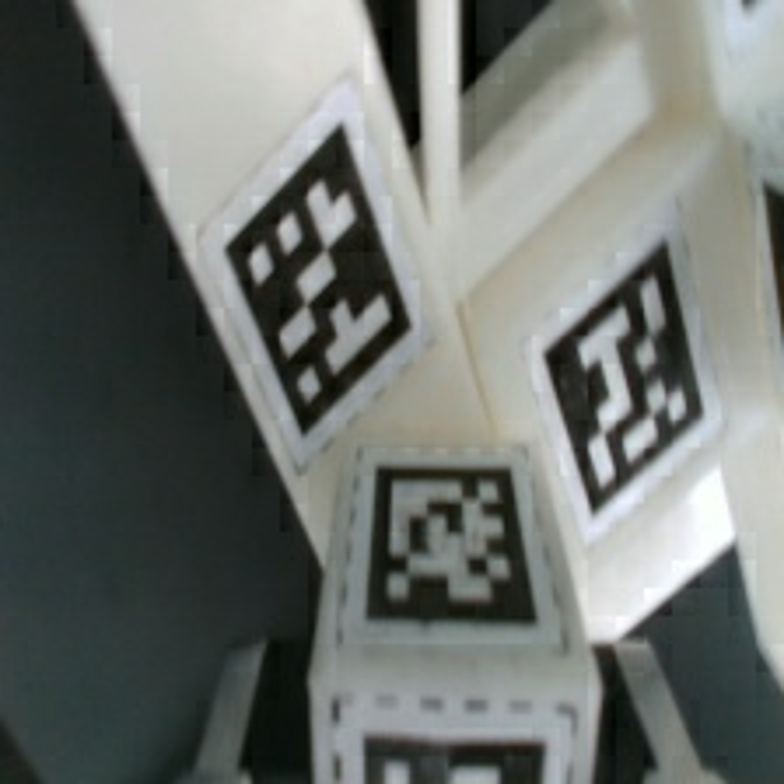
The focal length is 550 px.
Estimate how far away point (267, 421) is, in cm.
8.4
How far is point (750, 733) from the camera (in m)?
0.24
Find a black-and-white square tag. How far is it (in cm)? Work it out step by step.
Location: (313, 264)
Edges: (232, 312), (400, 244)
Apparent size = √((400 − 232)² + (312 − 244)²) = 181 px
Real size ≈ 2.5 cm
Depth = focal length × real size / apparent size = 550 × 2.5 / 181 = 7.6 cm
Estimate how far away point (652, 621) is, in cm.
22.1
